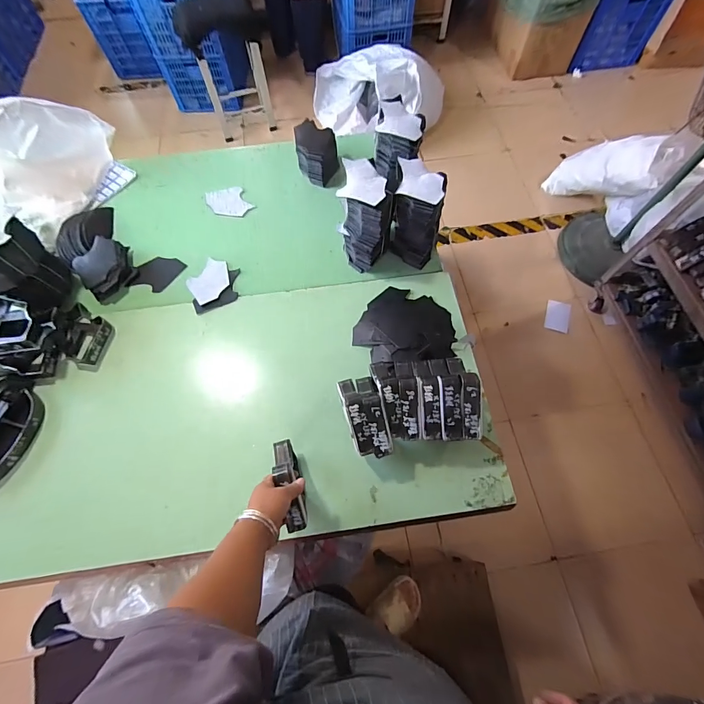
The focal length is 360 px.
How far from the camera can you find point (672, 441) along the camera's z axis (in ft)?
4.382

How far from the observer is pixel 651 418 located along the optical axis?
140.8 cm

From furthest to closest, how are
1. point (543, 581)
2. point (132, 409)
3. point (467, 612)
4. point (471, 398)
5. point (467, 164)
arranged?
point (467, 164)
point (543, 581)
point (467, 612)
point (132, 409)
point (471, 398)

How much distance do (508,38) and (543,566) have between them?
264.0cm

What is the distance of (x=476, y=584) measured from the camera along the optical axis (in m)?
1.131

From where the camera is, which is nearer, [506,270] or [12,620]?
[12,620]

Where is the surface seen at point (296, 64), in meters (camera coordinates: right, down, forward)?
(-0.340, -1.763, 2.212)

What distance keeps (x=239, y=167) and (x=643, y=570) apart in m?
1.858

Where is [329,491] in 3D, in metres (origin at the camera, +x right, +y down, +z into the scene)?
(-0.043, 0.264, 0.679)

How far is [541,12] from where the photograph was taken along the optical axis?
1834mm

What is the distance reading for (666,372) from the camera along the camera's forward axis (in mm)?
1395

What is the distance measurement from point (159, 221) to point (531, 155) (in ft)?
6.227

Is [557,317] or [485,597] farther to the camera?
[557,317]

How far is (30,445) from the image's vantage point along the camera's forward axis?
70.9 cm

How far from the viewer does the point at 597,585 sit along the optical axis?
1260 mm

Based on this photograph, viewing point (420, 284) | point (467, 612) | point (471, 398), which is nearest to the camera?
point (471, 398)

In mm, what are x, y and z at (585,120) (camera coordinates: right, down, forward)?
(1307, -1293, 2017)

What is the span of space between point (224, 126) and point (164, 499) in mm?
2116

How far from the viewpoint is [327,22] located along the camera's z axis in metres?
2.182

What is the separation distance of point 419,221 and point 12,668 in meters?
1.845

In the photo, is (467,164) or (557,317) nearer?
(557,317)

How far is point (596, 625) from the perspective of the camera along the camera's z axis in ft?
4.005

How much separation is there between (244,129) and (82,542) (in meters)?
2.189
